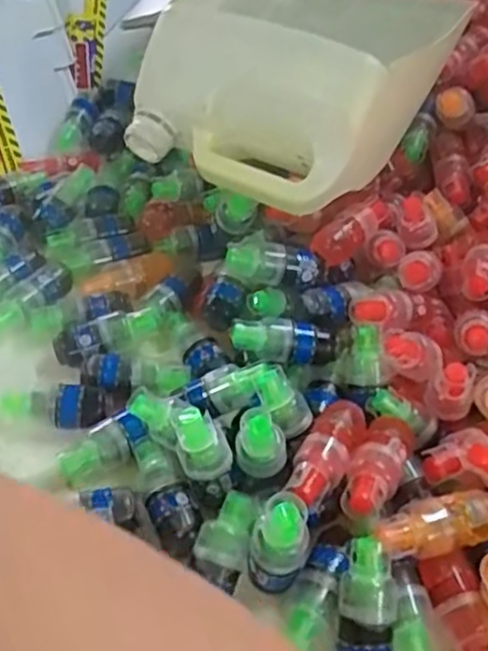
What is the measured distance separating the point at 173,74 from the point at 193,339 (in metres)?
0.198

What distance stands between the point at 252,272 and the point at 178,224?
0.130 meters

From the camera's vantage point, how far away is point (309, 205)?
49.9cm

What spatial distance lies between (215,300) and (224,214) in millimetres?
83

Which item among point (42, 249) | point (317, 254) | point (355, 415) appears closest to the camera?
point (355, 415)

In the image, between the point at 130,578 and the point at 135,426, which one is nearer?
the point at 130,578

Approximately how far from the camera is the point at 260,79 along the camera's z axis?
0.481 metres

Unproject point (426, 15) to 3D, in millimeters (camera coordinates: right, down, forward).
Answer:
(166, -281, 623)

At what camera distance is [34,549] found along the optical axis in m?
0.212

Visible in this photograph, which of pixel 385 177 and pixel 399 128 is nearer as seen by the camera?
pixel 399 128

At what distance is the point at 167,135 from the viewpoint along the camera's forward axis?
0.548 m

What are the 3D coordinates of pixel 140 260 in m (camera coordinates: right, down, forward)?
(-0.087, -0.055, 0.582)

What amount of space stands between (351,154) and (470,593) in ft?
0.949

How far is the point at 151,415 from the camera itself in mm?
450

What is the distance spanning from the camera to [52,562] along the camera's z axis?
215 millimetres

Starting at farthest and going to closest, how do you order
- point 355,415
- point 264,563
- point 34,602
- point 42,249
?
point 42,249 > point 355,415 > point 264,563 > point 34,602

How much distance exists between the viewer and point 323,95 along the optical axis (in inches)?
18.84

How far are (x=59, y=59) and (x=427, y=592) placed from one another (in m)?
0.639

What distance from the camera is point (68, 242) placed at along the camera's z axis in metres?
0.599

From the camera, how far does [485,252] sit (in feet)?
1.772

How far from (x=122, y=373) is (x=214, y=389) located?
0.068 metres

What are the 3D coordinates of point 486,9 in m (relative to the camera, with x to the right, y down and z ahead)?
(0.240, -0.312, 0.681)

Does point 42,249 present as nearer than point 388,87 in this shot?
No
